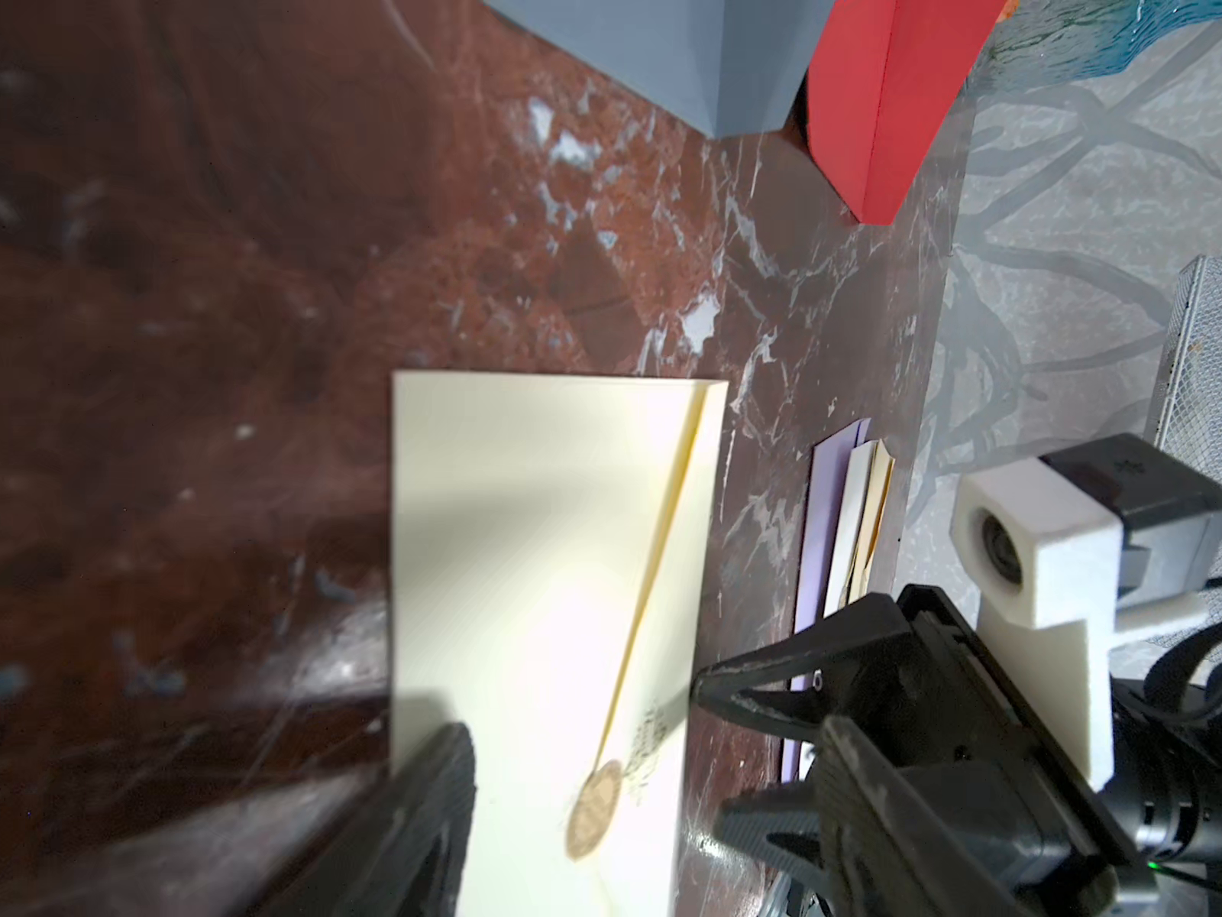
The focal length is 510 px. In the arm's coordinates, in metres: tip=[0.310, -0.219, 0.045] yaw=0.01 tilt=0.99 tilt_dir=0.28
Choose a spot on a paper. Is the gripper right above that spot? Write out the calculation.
Paper: pixel (534, 463)
Going straight down, the gripper lands at: (523, 680)
Error right in the picture ≈ 0.005 m
Error up in the picture ≈ 0.046 m
Picture right, in the arm's axes = (cos(yaw), sin(yaw)) = (cos(0.01), sin(0.01)) = (1.000, 0.010)
Picture up, in the arm's axes = (-sin(yaw), cos(yaw)) = (-0.010, 1.000)
Move = error right × picture right + error up × picture up = 0.005 × (1.000, 0.010) + 0.046 × (-0.010, 1.000) = (0.005, 0.046) m
Goal = tip + move = (0.310, -0.219) + (0.005, 0.046) = (0.315, -0.173) m
Length of the move = √(0.005² + 0.046²) = 0.046 m
Lined up (within 0.02 m)? 0.046 ≥ 0.02, so no
